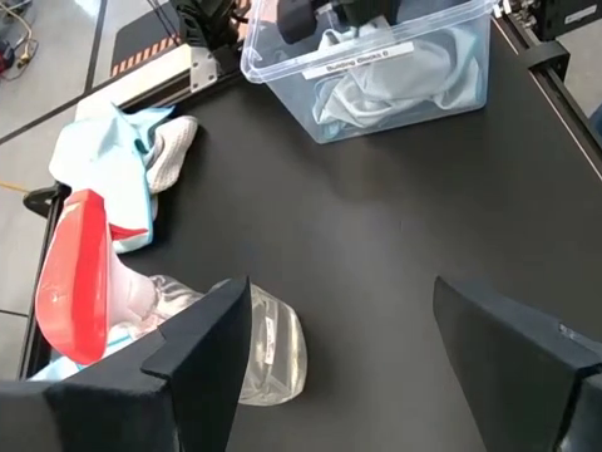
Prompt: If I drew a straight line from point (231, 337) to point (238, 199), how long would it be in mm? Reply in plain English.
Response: Just about 470 mm.

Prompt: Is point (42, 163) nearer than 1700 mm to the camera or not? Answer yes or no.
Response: No.

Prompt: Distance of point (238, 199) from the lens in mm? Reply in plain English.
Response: About 549 mm from the camera.

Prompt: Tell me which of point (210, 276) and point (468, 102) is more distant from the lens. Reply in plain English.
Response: It would be point (210, 276).

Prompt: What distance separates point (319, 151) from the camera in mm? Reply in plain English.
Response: The depth is 528 mm.

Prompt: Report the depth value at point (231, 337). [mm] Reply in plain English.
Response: Around 87 mm.

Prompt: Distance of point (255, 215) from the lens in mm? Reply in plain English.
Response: 524 mm or so.

